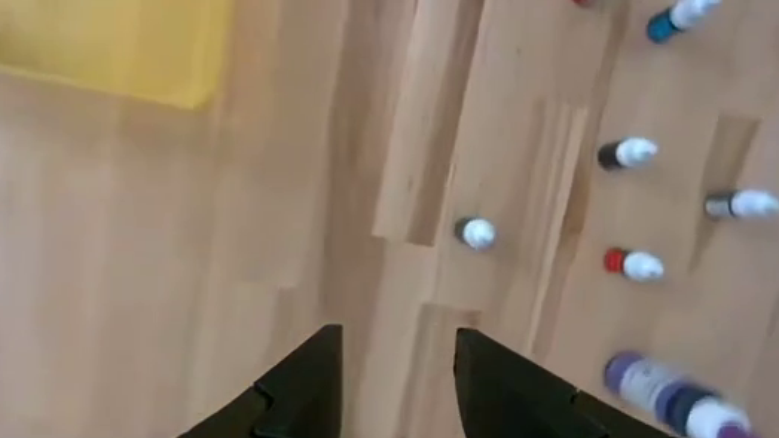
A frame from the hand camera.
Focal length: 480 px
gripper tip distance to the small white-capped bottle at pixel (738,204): 32 centimetres.
